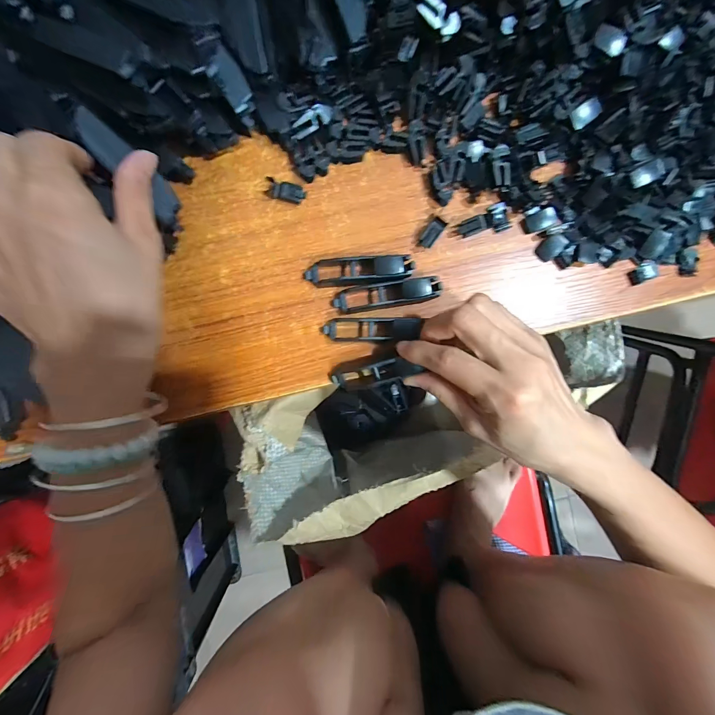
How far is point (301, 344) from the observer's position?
24.7 centimetres

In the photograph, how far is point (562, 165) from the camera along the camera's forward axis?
0.25m

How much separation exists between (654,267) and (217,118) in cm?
32.4

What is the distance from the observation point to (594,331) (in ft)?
1.18

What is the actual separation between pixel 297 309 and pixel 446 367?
0.12m

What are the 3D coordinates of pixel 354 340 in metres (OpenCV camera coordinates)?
(-0.002, -0.013, 0.250)

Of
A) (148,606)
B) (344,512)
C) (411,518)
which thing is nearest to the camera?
(148,606)

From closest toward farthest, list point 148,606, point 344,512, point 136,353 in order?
1. point 136,353
2. point 148,606
3. point 344,512

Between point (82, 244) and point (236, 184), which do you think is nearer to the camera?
point (82, 244)

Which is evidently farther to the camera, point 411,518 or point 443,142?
point 411,518

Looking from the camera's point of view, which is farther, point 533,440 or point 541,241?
point 541,241

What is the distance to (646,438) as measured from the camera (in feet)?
2.00

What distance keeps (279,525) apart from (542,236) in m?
0.35

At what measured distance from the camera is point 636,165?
0.764ft

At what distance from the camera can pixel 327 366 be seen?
250mm

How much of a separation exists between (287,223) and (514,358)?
0.18m

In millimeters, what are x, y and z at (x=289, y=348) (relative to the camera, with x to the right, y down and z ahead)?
(-50, -7, 247)

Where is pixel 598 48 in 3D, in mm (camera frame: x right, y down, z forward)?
(152, -195, 214)

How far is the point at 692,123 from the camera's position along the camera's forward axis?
22.6 cm

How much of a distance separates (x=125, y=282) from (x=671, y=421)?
0.78 meters

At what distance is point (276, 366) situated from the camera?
0.25 metres

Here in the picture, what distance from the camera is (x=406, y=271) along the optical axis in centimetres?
23.3

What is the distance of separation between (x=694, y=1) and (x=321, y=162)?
24.6cm
